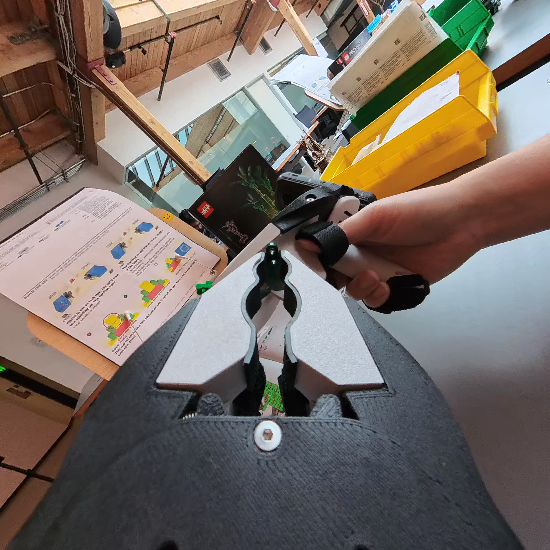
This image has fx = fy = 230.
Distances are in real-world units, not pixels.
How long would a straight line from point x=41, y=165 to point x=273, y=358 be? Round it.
About 518 cm apart.
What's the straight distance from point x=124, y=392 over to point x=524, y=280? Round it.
It comes to 30 cm.
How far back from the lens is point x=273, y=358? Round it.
I'd estimate 38 cm.
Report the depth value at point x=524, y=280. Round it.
20 cm or so.
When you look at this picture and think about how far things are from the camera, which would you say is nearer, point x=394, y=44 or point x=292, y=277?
The nearer one is point x=292, y=277.
